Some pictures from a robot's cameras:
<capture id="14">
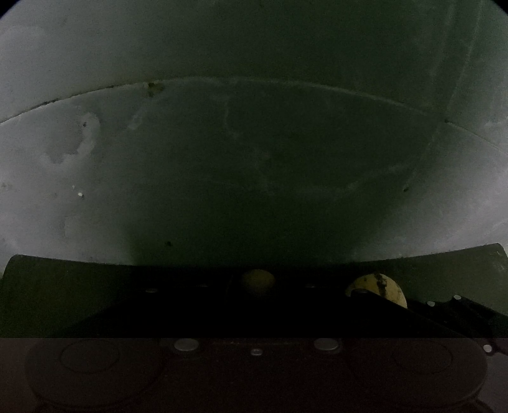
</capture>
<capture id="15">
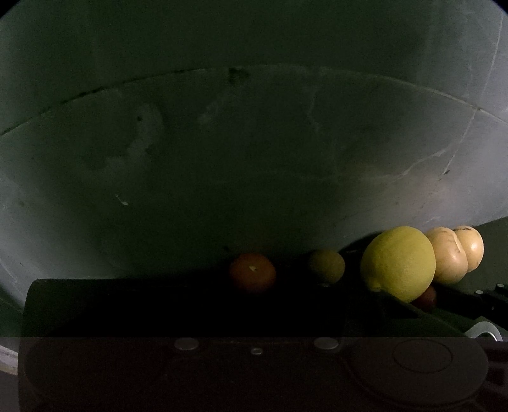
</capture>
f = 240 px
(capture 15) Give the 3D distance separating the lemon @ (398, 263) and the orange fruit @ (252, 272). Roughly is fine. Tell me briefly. Close to 8 centimeters.
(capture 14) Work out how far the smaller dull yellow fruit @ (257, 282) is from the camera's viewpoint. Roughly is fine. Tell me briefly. Depth: 13 centimeters.
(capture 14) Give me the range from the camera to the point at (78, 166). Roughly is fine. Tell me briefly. 10 centimeters.
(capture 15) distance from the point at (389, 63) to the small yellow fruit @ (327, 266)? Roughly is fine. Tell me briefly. I get 11 centimeters.
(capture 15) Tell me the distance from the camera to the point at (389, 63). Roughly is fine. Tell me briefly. Roughly 7 centimeters from the viewpoint.
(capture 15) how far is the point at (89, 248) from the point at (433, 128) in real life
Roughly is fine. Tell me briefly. About 21 centimeters, straight-line.
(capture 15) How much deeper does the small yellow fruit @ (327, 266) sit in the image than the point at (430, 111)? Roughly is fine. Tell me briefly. It's 5 centimeters farther away.
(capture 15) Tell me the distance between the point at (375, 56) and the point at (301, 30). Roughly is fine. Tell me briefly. Straight line: 3 centimeters.
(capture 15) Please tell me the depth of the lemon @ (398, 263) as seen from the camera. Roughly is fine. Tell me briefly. 11 centimeters or so.
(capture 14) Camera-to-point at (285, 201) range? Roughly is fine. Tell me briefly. Around 13 centimeters.
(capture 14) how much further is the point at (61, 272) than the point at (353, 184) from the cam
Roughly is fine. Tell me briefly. 3 centimeters farther.
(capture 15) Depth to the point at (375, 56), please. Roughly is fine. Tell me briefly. I'd estimate 7 centimeters.
